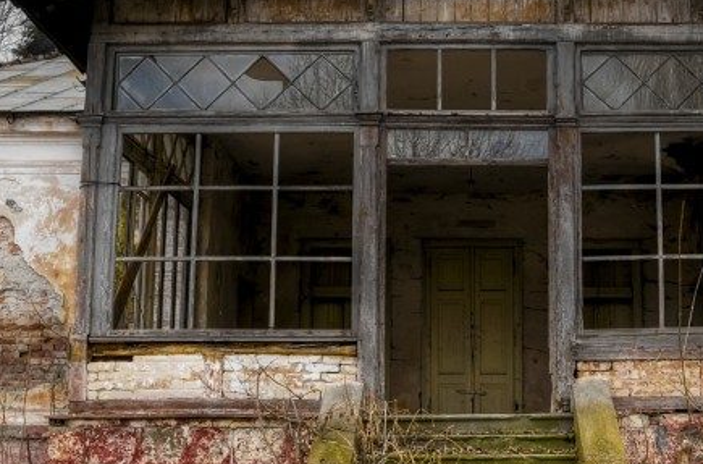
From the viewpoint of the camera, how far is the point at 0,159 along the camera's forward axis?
10.8 m

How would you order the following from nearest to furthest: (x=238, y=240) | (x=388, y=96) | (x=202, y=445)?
(x=202, y=445)
(x=388, y=96)
(x=238, y=240)

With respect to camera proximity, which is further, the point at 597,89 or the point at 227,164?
the point at 227,164

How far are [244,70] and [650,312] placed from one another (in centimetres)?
580

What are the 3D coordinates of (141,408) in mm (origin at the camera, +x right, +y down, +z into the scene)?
(-1493, 1267, 8493)

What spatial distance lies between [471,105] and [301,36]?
2.38 m

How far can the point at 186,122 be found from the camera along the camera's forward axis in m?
9.02

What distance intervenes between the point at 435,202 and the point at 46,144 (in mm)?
4360

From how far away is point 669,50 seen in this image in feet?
28.5

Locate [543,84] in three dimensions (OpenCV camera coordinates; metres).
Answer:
(1.73, -1.32, 10.14)

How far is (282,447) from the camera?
27.2 feet

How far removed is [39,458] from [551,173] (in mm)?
5064

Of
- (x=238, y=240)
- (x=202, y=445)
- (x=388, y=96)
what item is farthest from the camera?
(x=238, y=240)

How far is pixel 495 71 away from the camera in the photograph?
29.5 feet

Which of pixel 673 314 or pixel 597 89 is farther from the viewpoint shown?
pixel 673 314

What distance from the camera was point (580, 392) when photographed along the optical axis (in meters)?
8.00

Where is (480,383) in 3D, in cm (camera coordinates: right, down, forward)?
(145, 170, 1276)

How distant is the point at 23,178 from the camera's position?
10.7 metres

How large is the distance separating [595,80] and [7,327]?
18.3 ft

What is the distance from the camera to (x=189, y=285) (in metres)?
9.30

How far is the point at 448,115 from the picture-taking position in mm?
8791

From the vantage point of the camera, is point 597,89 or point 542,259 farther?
point 542,259

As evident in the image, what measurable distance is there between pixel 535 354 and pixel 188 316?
188 inches
